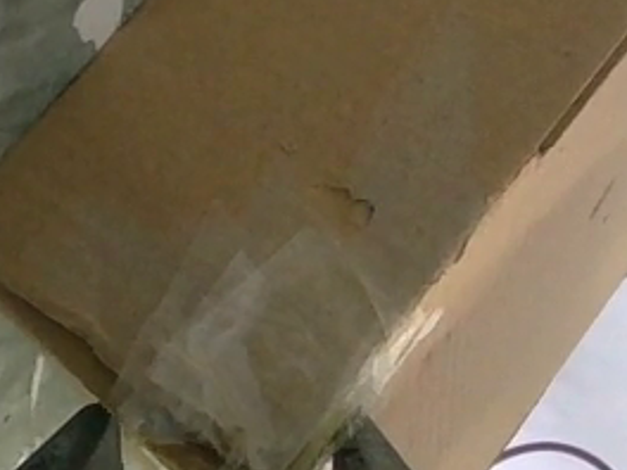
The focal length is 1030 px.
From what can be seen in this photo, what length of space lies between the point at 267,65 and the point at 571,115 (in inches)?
1.69

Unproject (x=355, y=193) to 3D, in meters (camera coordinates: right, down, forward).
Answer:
(0.005, -0.005, 0.138)

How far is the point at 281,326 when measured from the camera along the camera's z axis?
0.432 ft

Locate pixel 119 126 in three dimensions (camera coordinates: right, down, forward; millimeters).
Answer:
(-28, -15, 148)

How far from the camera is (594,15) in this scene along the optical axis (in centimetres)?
14.5

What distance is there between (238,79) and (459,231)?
3.9 cm

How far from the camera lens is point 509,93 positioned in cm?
14.1

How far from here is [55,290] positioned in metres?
0.139

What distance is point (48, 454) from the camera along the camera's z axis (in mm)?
117

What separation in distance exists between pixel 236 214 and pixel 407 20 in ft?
0.123

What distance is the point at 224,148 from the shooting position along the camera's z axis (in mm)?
144

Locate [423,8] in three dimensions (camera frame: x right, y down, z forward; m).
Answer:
(0.015, -0.032, 0.149)

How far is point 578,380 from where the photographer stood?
2.879 feet

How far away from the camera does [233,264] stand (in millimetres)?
136

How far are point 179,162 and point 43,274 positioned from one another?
0.080 feet

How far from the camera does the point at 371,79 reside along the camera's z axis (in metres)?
0.145
